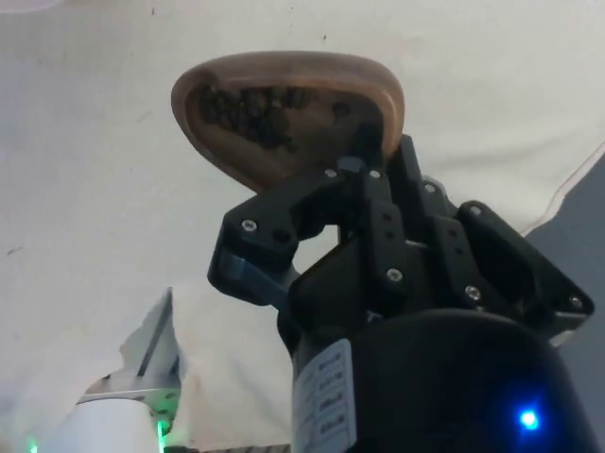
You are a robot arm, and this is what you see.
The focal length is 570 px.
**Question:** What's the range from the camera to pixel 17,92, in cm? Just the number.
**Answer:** 39.8

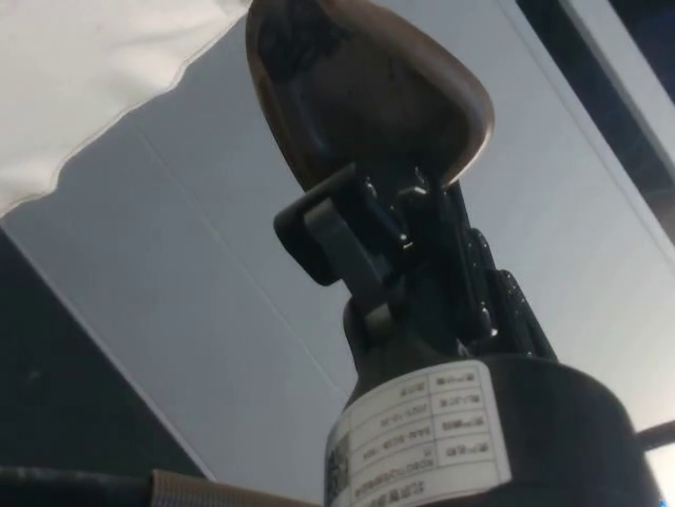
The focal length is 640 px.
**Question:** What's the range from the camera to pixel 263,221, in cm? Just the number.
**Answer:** 145.7

